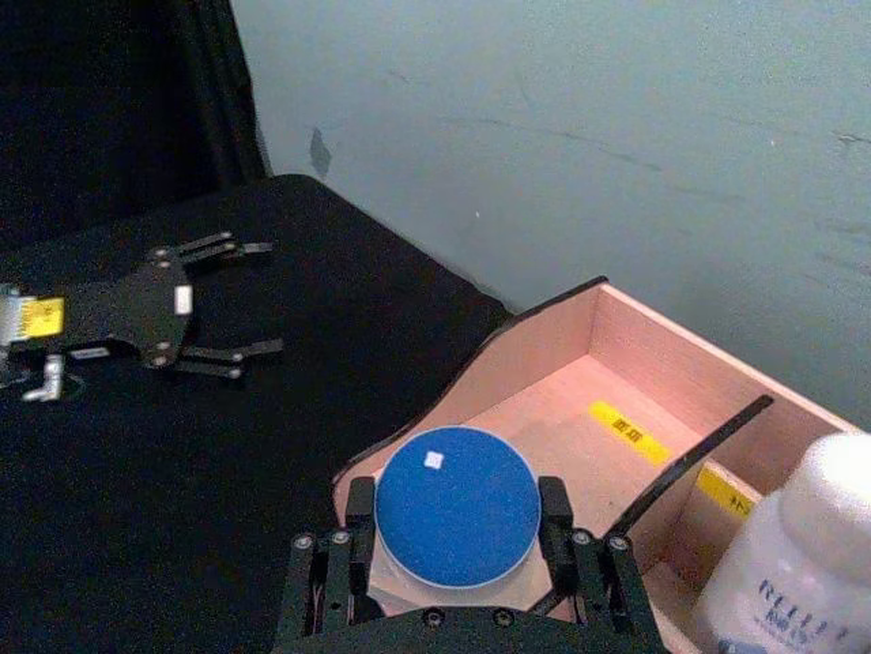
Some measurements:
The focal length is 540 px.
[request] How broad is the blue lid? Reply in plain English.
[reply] The span of the blue lid from edge to edge is 4.6 centimetres.
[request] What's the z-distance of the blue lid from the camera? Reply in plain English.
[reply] Looking through the camera, the blue lid is about 14.8 centimetres away.
